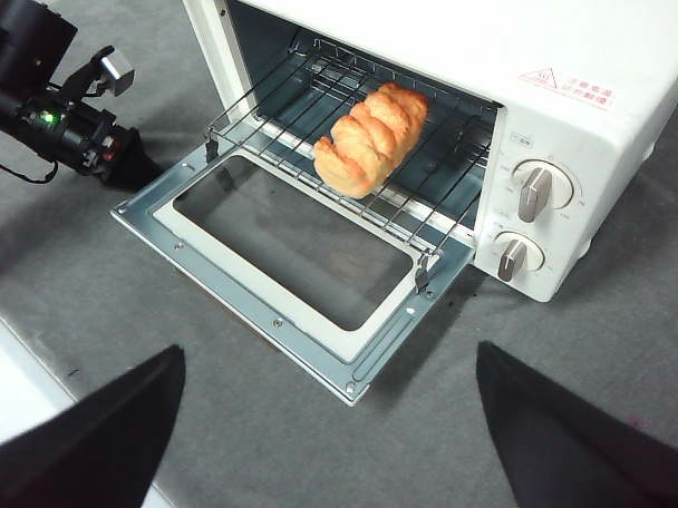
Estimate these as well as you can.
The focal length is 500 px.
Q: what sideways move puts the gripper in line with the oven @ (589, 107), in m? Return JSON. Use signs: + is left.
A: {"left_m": -0.135}
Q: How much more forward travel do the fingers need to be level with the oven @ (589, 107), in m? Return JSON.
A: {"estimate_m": 0.166}
